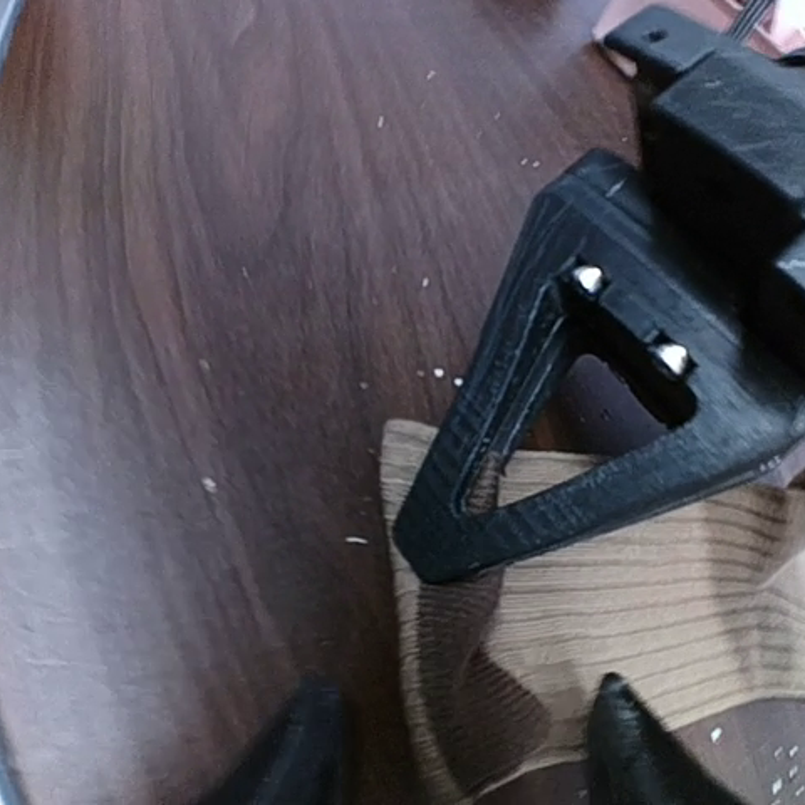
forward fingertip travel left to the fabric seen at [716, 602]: 5 centimeters.
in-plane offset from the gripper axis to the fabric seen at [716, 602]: Right: 8 centimeters / down: 3 centimeters.
